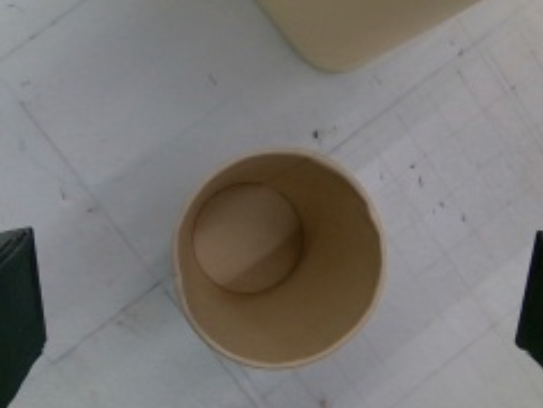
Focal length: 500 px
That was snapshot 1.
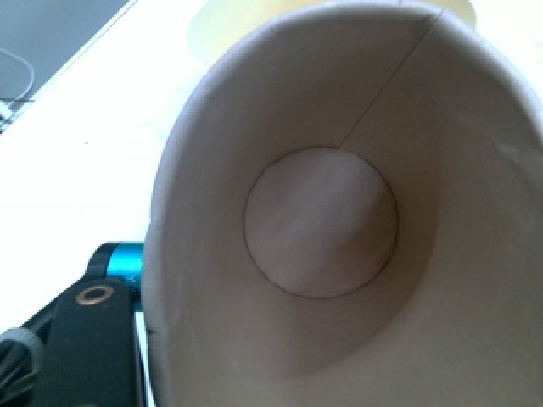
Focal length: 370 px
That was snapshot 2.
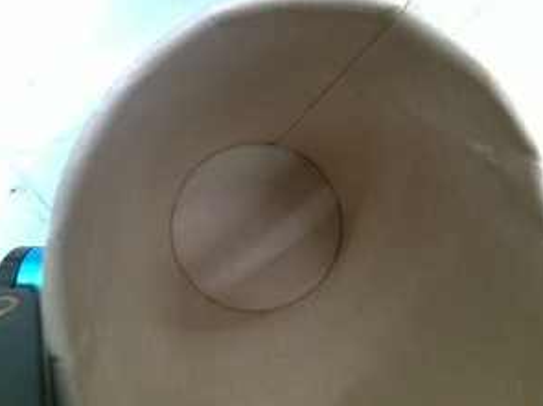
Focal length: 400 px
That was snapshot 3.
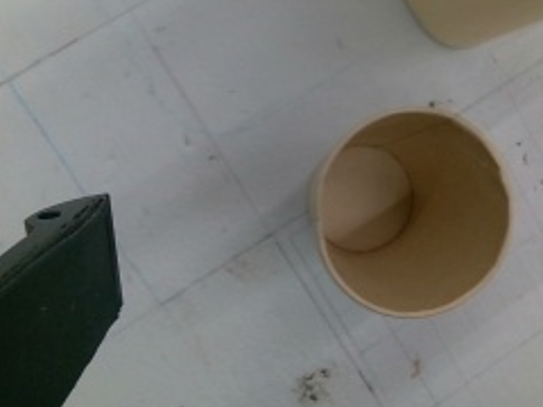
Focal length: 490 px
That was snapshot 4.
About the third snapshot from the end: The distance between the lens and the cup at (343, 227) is 16.8 centimetres.
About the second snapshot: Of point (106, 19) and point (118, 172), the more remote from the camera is point (106, 19).
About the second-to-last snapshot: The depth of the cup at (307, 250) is 12.0 centimetres.
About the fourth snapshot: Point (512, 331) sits 25.5 centimetres from the camera.
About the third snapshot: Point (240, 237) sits 12.0 centimetres from the camera.
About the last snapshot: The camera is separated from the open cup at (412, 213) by 24.3 centimetres.
